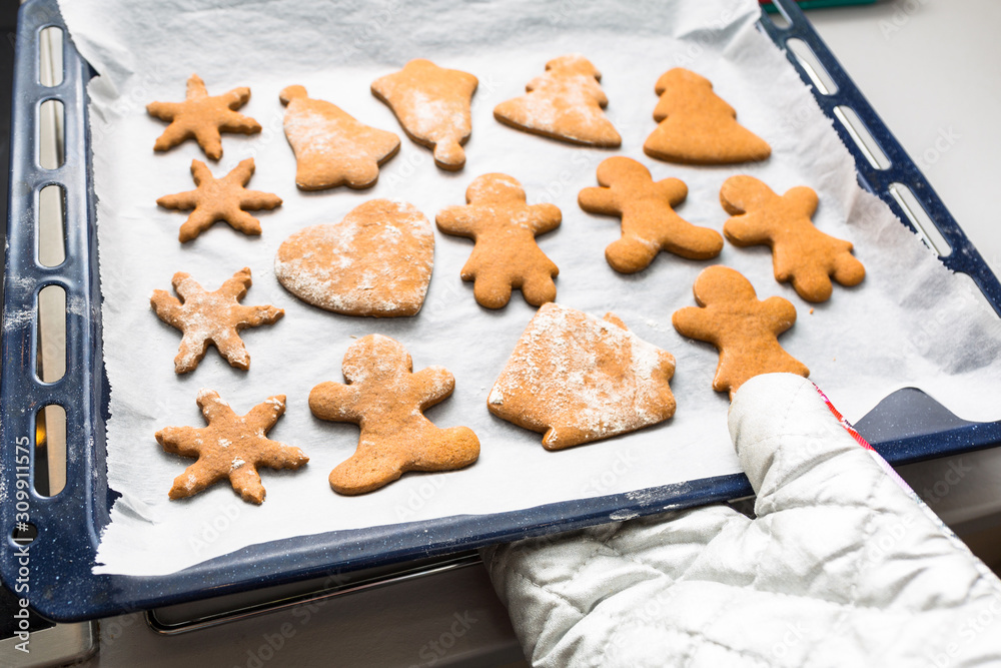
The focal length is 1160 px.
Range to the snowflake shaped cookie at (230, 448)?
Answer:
48.7 centimetres.
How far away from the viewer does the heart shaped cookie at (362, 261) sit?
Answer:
55.6 centimetres.
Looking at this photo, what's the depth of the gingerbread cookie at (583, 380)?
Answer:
52.5 centimetres.
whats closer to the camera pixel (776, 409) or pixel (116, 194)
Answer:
Pixel (776, 409).
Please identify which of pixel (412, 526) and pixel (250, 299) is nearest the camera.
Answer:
Pixel (412, 526).
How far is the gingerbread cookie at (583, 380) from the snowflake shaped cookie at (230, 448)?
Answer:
15.7 centimetres.
